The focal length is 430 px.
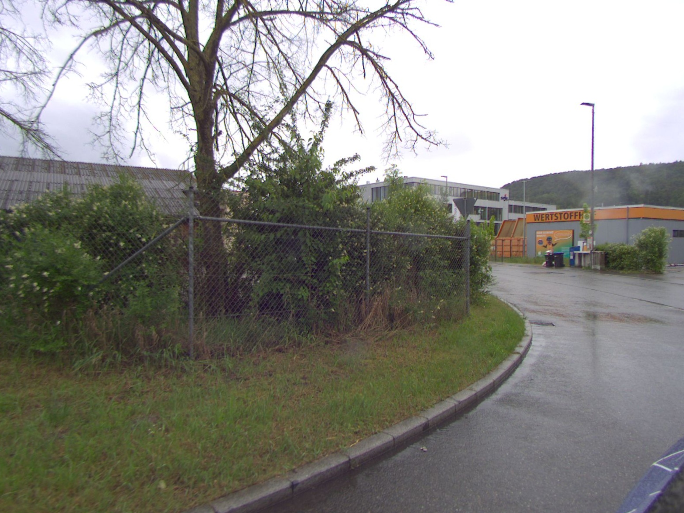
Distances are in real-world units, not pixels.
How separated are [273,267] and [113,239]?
2.45m

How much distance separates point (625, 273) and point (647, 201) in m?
15.3

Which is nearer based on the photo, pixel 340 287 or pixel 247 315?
pixel 247 315

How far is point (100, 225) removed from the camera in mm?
6500

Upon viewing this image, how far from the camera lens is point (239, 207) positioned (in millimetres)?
7283

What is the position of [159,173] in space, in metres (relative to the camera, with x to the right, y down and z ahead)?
(-3.36, -1.48, 7.80)

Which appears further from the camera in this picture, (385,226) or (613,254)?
(613,254)

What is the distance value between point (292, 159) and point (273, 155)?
0.46m

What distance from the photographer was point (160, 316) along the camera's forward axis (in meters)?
5.20

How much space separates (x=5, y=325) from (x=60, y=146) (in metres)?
6.33

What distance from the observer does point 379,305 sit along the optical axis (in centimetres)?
711

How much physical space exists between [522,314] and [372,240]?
427 cm

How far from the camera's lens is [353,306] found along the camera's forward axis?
22.5 ft

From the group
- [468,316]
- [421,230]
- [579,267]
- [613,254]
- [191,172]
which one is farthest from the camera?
[579,267]

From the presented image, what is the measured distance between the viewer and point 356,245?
6910 mm

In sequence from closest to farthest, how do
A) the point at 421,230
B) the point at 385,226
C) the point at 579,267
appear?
the point at 385,226 → the point at 421,230 → the point at 579,267

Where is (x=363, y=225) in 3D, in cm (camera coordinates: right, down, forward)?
(36, -50, 732)

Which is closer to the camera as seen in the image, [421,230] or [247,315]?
[247,315]

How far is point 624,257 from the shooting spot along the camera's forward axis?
86.7 feet

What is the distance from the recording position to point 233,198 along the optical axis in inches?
246

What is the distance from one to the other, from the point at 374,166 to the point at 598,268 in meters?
26.0

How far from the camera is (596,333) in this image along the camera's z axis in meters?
8.32

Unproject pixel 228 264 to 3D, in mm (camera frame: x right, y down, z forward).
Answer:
(-2049, 134, 7681)
